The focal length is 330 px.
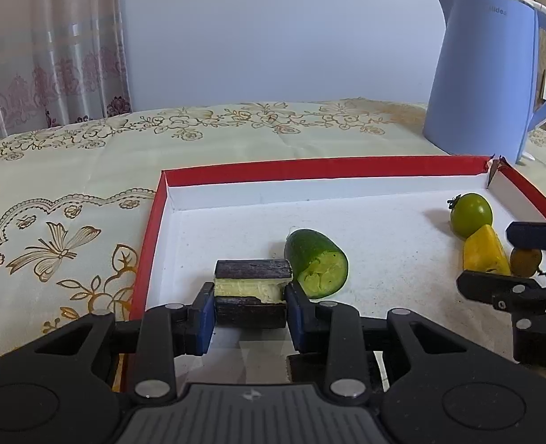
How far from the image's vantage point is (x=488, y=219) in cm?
21.7

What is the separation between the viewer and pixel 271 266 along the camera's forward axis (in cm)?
15.0

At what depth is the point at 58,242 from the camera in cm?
21.5

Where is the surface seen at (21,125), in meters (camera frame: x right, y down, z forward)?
(-0.661, -0.250, 0.669)

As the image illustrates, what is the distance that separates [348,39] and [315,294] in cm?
93.1

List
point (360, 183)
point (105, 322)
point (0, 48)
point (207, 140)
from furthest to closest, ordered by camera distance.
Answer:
point (0, 48) > point (207, 140) > point (360, 183) > point (105, 322)

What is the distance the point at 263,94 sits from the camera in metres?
1.031

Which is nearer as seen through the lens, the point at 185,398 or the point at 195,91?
the point at 185,398

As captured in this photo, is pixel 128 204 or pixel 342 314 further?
pixel 128 204

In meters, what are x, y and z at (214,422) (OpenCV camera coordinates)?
(-0.010, 0.036, 0.052)

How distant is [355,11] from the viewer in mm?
816

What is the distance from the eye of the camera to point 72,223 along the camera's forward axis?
0.236 m

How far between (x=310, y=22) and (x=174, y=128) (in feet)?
2.335

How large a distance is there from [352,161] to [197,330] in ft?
0.665

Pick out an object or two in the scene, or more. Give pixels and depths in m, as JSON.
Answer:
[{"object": "small round brown fruit", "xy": [526, 261], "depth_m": 0.181}, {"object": "smooth yellow fruit", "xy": [484, 253], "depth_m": 0.186}, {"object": "glossy cut cucumber", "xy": [316, 263], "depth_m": 0.173}, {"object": "red-rimmed white tray", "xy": [324, 172], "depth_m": 0.262}]

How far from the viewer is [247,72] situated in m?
0.996

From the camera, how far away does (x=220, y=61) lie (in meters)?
0.987

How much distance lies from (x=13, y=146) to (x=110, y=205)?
0.272 metres
